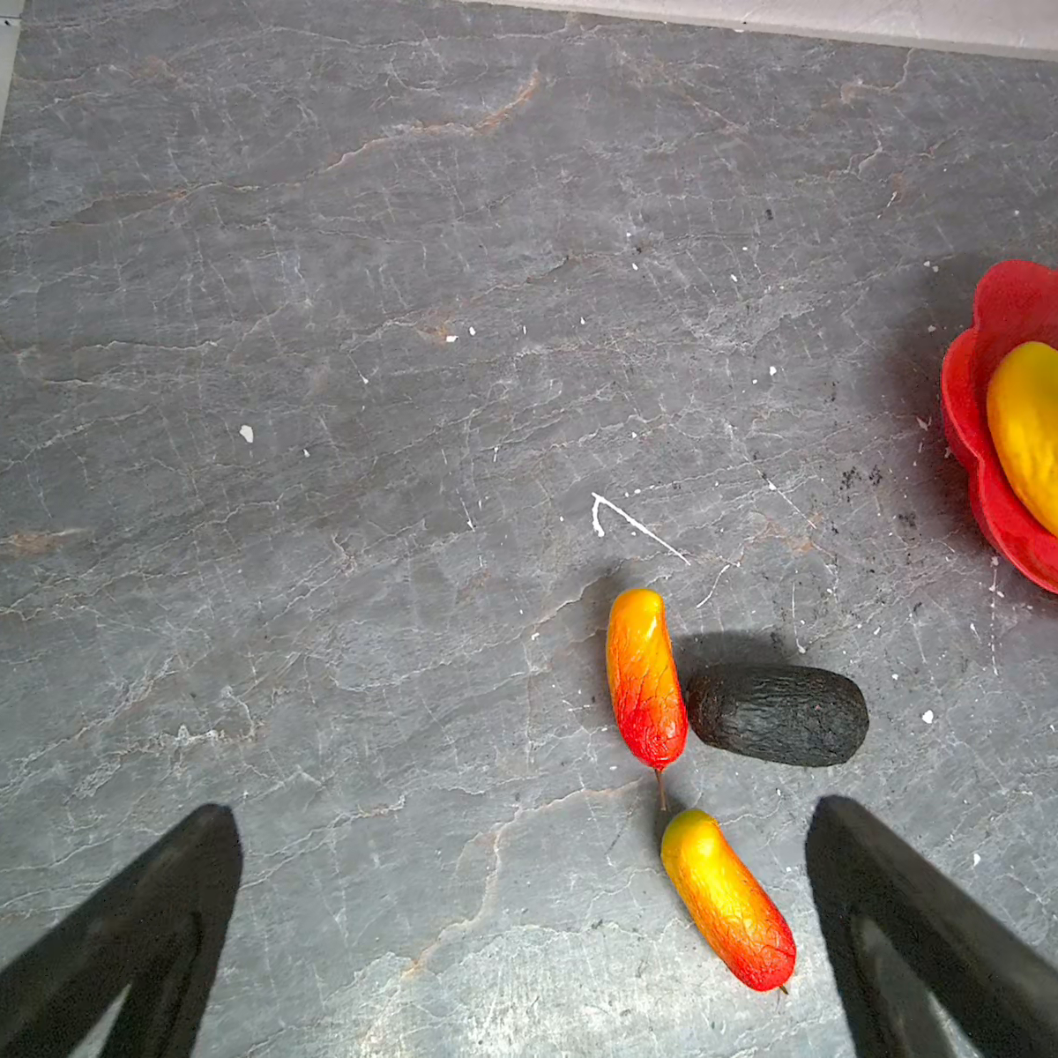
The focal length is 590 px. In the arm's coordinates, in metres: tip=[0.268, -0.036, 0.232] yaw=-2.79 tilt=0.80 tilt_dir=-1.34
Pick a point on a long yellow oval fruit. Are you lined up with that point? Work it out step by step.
Long yellow oval fruit: pixel (1054, 448)
Going straight down, the gripper lands at: (462, 767)
Gap right in the image ≈ 0.349 m
Gap up in the image ≈ 0.166 m
Image right, in the arm's axes = (cos(yaw), sin(yaw)) = (cos(-2.79), sin(-2.79)) = (-0.939, -0.344)
Image up, in the arm's axes = (-sin(yaw), cos(yaw)) = (0.344, -0.939)
Move = gap right * image right + gap up * image up = 0.349 * (-0.939, -0.344) + 0.166 * (0.344, -0.939) = (-0.271, -0.276) m
New position = tip + move = (0.268, -0.036) + (-0.271, -0.276) = (-0.003, -0.312) m
Distance to move = sqrt((-0.271)^2 + (-0.276)^2) = 0.387 m
Lined up (within 0.02 m)? 0.387 >= 0.02, so no
